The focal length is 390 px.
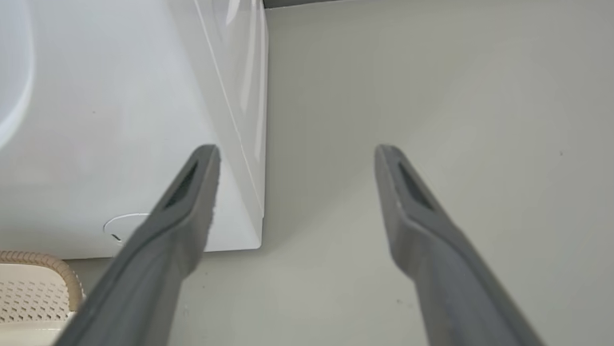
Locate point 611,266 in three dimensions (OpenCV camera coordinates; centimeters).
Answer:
(36.9, 11.3, 49.1)

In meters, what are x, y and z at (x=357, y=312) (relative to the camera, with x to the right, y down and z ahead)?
(0.059, 0.164, 0.482)

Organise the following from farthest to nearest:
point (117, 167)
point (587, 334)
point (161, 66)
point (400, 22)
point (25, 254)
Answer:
point (400, 22)
point (587, 334)
point (25, 254)
point (117, 167)
point (161, 66)

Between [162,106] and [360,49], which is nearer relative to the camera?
[162,106]

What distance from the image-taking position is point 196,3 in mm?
274

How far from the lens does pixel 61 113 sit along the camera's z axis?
28.0cm

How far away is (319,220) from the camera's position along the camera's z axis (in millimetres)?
555

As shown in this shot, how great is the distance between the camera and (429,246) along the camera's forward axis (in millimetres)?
82

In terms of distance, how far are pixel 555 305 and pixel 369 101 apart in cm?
39.1

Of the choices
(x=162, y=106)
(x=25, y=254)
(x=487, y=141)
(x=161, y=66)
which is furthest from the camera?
(x=487, y=141)

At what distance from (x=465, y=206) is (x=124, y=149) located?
44.2cm

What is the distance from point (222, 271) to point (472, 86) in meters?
0.509

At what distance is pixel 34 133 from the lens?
297 millimetres

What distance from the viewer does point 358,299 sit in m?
0.491

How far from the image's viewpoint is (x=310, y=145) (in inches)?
24.91

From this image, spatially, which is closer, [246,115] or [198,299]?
[246,115]

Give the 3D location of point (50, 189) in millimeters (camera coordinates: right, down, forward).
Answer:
(-247, 16, 365)

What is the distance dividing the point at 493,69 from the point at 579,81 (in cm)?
13.7

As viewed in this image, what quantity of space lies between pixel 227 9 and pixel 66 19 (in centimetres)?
20.0

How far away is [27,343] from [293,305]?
331 mm

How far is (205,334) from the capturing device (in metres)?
0.480

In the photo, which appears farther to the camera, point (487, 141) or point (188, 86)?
point (487, 141)

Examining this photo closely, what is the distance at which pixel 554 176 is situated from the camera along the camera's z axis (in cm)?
56.7
